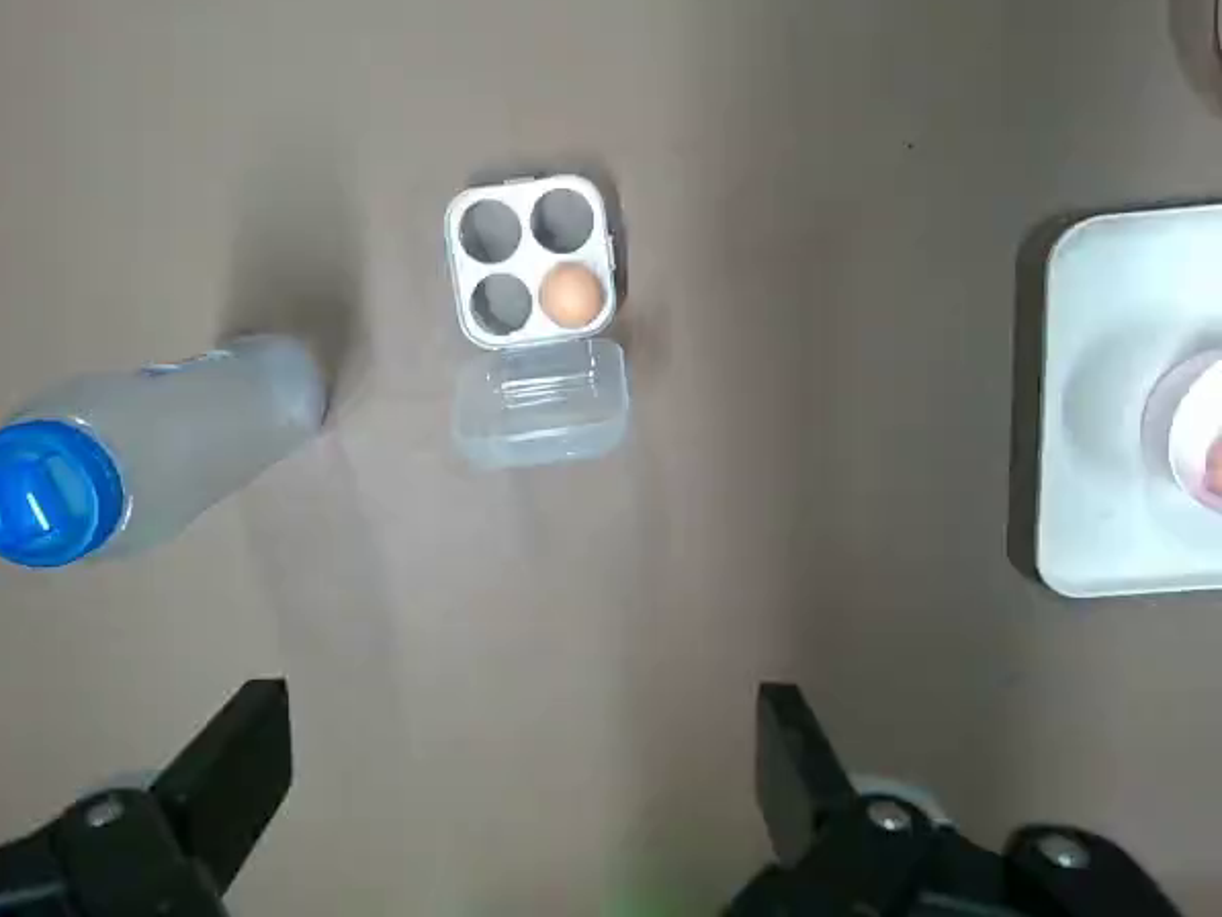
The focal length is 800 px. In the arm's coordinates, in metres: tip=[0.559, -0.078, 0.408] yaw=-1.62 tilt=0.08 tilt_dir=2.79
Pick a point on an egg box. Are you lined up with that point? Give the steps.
Egg box: pixel (541, 400)
Spot straight below the gripper: (576, 425)
Gap right in the picture ≈ -0.027 m
Gap up in the picture ≈ -0.001 m
Picture right, in the arm's axes = (cos(yaw), sin(yaw)) = (cos(-1.62), sin(-1.62)) = (-0.049, -0.999)
Picture up, in the arm's axes = (-sin(yaw), cos(yaw)) = (0.999, -0.049)
Move = gap right · picture right + gap up · picture up = -0.027 · (-0.049, -0.999) + (-0.001) · (0.999, -0.049) = (0.000, 0.027) m
New position = tip + move = (0.559, -0.078) + (0.000, 0.027) = (0.559, -0.051) m
Length of the move = √(0.000² + 0.027²) = 0.027 m
Lined up (within 0.02 m)? 0.027 ≥ 0.02, so no
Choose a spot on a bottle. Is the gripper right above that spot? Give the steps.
Bottle: pixel (109, 461)
Spot straight below the gripper: (576, 425)
Gap right in the picture ≈ -0.197 m
Gap up in the picture ≈ 0.004 m
Picture right, in the arm's axes = (cos(yaw), sin(yaw)) = (cos(-1.62), sin(-1.62)) = (-0.049, -0.999)
Picture up, in the arm's axes = (-sin(yaw), cos(yaw)) = (0.999, -0.049)
Move = gap right · picture right + gap up · picture up = -0.197 · (-0.049, -0.999) + 0.004 · (0.999, -0.049) = (0.014, 0.197) m
New position = tip + move = (0.559, -0.078) + (0.014, 0.197) = (0.573, 0.119) m
Length of the move = √(0.014² + 0.197²) = 0.197 m
Lined up (within 0.02 m)? 0.197 ≥ 0.02, so no
